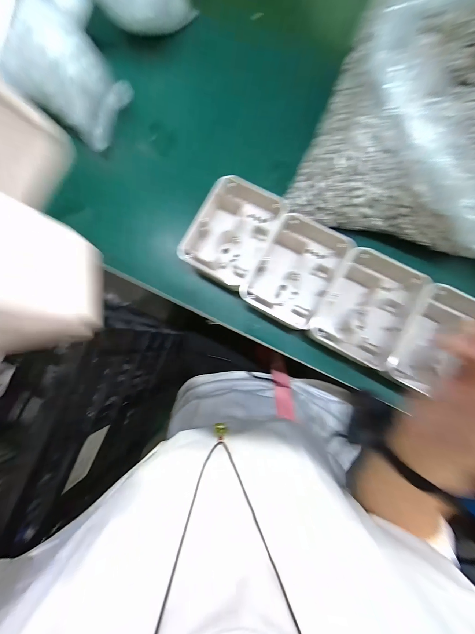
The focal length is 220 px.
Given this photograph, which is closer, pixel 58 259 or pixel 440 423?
pixel 58 259

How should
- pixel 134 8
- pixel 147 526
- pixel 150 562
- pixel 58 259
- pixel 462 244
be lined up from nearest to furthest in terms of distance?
pixel 58 259 < pixel 150 562 < pixel 147 526 < pixel 462 244 < pixel 134 8

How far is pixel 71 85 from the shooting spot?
0.296m

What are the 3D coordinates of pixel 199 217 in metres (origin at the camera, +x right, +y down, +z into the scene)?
(-0.050, -0.131, 0.294)

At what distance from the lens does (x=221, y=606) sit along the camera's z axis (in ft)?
0.446

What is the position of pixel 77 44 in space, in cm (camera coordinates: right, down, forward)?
(-20.1, -34.1, 28.1)

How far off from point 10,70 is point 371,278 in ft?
1.800

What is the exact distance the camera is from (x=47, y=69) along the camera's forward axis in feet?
0.944

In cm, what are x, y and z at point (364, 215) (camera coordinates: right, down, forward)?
(16.1, -12.8, 28.2)

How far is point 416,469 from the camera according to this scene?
187mm

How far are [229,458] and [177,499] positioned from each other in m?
0.062

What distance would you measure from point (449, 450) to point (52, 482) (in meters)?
0.426

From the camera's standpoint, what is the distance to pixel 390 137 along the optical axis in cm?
23.1

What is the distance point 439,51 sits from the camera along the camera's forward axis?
0.229m

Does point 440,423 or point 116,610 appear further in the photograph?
point 440,423

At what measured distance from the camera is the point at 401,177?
0.792ft

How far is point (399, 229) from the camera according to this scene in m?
0.282

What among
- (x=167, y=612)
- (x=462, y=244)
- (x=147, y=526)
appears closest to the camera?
(x=167, y=612)

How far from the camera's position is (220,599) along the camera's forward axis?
139mm

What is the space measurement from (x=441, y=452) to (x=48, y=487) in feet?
1.390

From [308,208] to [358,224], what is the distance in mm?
69

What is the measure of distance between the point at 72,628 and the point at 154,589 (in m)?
0.043

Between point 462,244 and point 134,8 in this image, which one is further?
point 134,8
